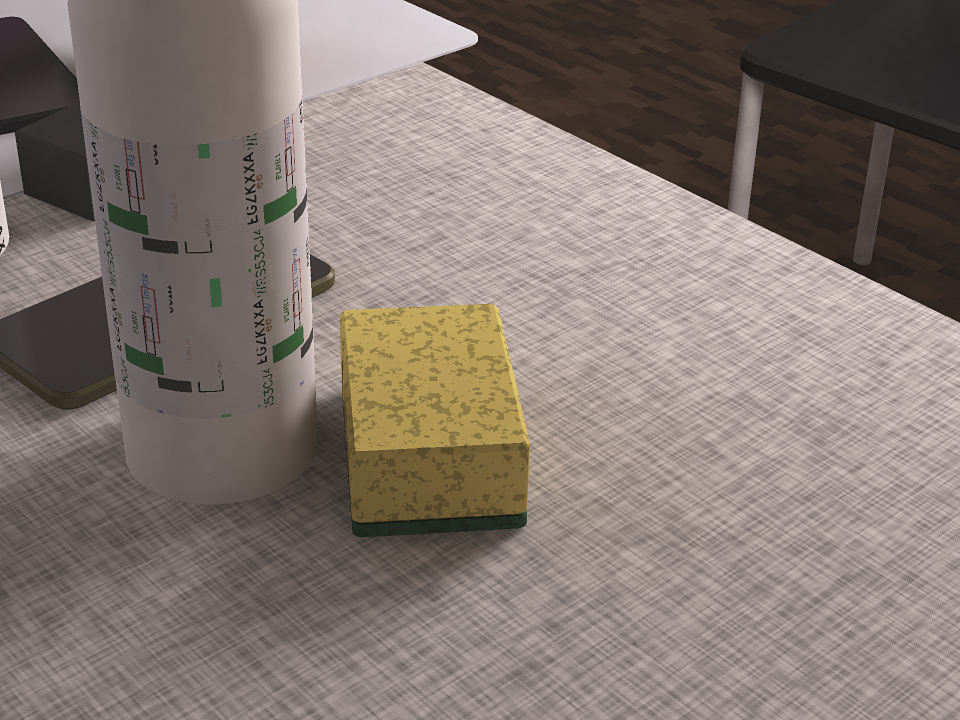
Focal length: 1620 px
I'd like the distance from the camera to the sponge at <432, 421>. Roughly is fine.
59 centimetres.
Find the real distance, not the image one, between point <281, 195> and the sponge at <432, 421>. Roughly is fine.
10 centimetres.
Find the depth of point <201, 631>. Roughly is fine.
56 centimetres.
